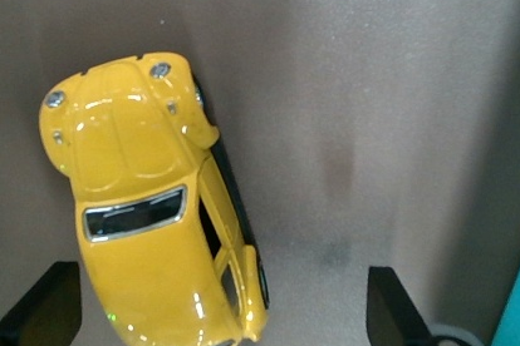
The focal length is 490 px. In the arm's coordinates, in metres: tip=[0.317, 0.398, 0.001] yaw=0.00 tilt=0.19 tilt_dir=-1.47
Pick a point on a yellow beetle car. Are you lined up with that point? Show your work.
Yellow beetle car: at (166, 236)
Going straight down, the gripper lands at: (224, 293)
Gap right in the picture ~ -0.014 m
Gap up in the picture ~ 0.034 m
Picture right, in the arm's axes = (cos(yaw), sin(yaw)) = (cos(0.00), sin(0.00)) = (1.000, 0.000)
Picture up, in the arm's axes = (-sin(yaw), cos(yaw)) = (0.000, 1.000)
Move = gap right * picture right + gap up * picture up = -0.014 * (1.000, 0.000) + 0.034 * (0.000, 1.000) = (-0.014, 0.034) m
New position = tip + move = (0.317, 0.398) + (-0.014, 0.034) = (0.303, 0.432) m
Distance to move = sqrt((-0.014)**2 + 0.034**2) = 0.037 m
Lined up (within 0.02 m)? 0.037 >= 0.02, so no
